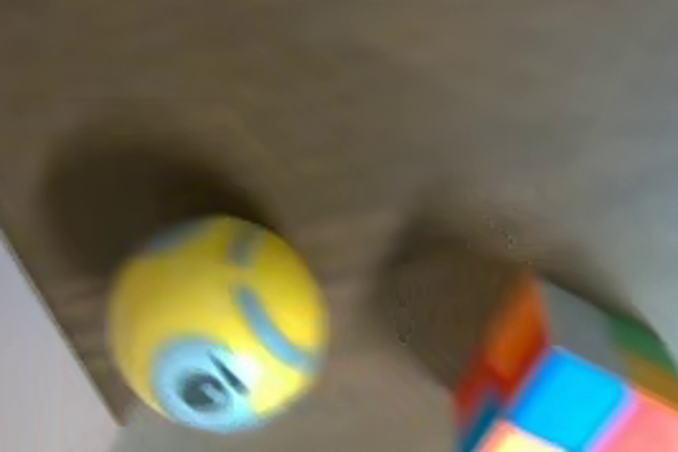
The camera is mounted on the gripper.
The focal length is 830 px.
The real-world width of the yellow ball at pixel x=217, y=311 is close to 5.5 cm.
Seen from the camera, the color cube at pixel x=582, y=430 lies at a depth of 21.7 cm.
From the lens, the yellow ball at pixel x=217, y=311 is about 20.4 cm away.
